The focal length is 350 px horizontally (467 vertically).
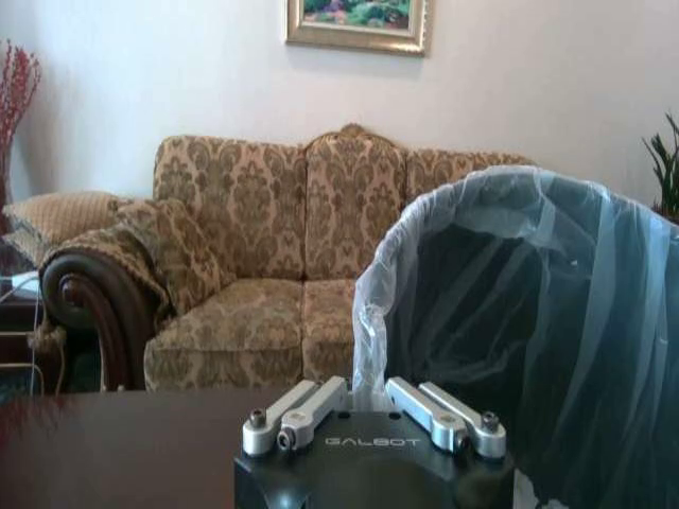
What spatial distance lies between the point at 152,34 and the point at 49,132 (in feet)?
2.26

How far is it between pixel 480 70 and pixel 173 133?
182.7 cm

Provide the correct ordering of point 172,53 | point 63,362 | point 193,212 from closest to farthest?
point 63,362
point 193,212
point 172,53

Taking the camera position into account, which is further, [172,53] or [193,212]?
[172,53]

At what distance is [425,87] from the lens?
2.08 meters

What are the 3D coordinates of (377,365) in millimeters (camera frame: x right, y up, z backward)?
(21, -52, -220)

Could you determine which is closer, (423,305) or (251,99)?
(423,305)

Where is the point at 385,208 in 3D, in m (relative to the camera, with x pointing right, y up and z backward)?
(0.220, 0.192, -1.830)

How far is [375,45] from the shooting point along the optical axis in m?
2.01

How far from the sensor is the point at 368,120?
2.07 m

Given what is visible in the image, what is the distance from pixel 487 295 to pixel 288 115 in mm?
1890

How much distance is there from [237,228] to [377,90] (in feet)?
3.35

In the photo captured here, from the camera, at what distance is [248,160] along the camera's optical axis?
174.5 cm

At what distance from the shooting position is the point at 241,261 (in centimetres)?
171.7

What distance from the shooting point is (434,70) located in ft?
6.81

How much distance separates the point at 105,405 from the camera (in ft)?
2.50

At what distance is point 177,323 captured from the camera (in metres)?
1.23

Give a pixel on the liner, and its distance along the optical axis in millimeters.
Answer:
(509, 287), 291 millimeters
